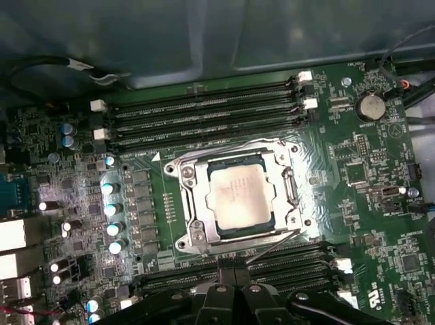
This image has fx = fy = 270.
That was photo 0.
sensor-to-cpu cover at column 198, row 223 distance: 7.6 in
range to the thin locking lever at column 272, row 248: 7.7 in
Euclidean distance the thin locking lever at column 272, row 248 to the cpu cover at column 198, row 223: 2.2 in
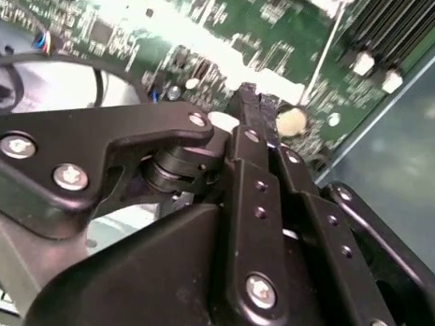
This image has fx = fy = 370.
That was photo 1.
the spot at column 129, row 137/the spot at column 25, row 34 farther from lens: the spot at column 25, row 34
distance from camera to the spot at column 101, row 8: 7.7 in
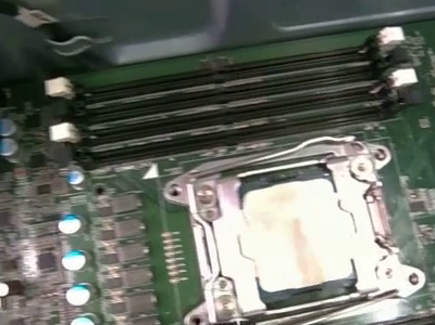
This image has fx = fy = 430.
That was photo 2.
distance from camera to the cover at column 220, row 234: 7.1 in
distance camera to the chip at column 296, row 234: 7.0 in
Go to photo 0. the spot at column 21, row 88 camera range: 6.5 in
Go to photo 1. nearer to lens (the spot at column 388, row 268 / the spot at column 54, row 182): the spot at column 54, row 182
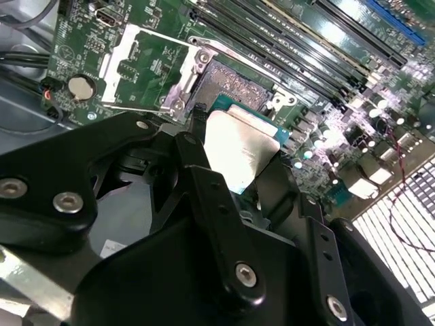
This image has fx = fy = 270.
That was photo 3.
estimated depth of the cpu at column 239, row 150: 5.8 in
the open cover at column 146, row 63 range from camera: 8.5 in
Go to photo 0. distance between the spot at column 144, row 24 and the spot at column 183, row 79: 2.7 in
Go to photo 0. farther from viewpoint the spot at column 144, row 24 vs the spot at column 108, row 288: the spot at column 108, row 288
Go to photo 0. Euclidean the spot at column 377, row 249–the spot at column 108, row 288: 7.9 in
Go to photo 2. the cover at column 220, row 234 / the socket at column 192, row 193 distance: 0.8 in
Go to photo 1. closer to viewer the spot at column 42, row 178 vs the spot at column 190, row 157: the spot at column 42, row 178
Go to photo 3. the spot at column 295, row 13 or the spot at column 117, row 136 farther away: the spot at column 295, row 13
